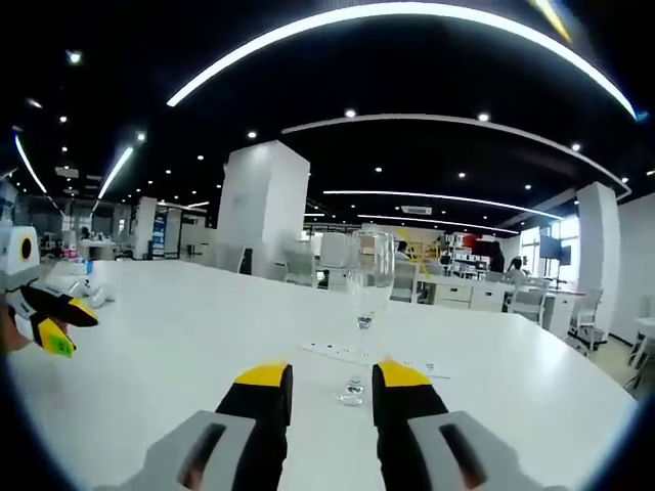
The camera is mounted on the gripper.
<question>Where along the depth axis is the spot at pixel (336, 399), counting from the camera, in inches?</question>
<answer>9.9</answer>
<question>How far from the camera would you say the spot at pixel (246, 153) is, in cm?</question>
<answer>272.0</answer>
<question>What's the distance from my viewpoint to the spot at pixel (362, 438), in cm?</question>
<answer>17.8</answer>
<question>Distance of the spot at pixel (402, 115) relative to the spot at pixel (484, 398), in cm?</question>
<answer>277.4</answer>
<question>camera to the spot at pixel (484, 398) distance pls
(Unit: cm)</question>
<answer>21.8</answer>
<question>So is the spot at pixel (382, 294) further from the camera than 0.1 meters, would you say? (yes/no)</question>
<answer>yes</answer>
